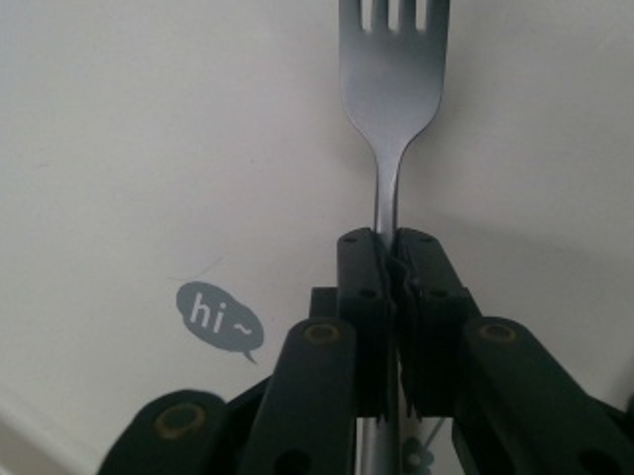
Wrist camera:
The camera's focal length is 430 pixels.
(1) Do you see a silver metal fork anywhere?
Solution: Yes.
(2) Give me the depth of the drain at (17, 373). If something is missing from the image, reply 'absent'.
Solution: absent
